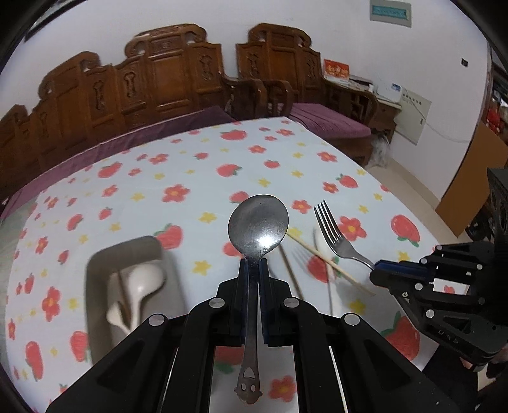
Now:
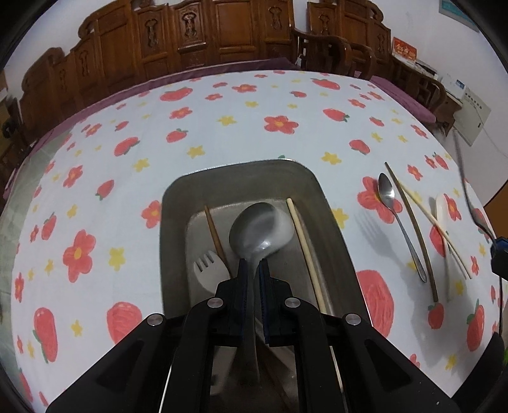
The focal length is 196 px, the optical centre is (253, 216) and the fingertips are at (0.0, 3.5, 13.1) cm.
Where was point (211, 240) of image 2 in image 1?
[119, 291]
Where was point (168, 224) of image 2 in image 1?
[91, 282]
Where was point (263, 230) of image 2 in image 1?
[138, 284]
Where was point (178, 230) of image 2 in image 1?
[102, 286]
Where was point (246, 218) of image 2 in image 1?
[130, 276]
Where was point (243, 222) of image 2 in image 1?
[128, 279]
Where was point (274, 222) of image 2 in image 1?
[146, 278]
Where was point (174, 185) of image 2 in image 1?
[94, 257]
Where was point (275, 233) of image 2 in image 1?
[145, 285]
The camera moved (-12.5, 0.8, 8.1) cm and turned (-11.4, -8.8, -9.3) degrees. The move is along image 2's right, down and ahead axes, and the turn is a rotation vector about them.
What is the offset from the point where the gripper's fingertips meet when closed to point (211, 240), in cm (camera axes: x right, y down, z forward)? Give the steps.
Same point in image 1: (119, 291)
Lens distortion: too large to triangulate
Estimated depth ≈ 17.6 cm
Right of the camera = (x - centre x) · depth / focal length = (211 - 253) · 17.6 / 196 = -3.8 cm
Down from the camera = (y - centre y) · depth / focal length = (240 - 216) · 17.6 / 196 = 2.2 cm
Offset = (right, down, depth) - fingertips = (-3.8, 2.2, 17.6) - (0.0, 3.5, 13.1) = (-3.8, -1.3, 4.5) cm
Would the fingertips close on that exact spot? no
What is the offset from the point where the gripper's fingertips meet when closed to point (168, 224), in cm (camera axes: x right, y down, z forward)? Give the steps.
Same point in image 1: (91, 282)
Lens distortion: too large to triangulate
Estimated depth ≈ 13.7 cm
Right of the camera ≈ -6.4 cm
Down from the camera ≈ 0.6 cm
Offset = (right, down, depth) - fingertips = (-6.4, 0.6, 13.7) - (0.0, 3.5, 13.1) = (-6.4, -2.9, 0.6) cm
Would the fingertips close on that exact spot? no
